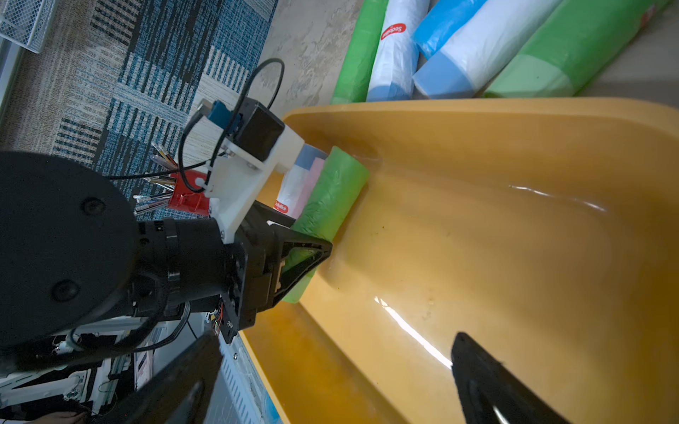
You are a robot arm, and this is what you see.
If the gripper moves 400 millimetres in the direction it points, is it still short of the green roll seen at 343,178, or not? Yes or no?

no

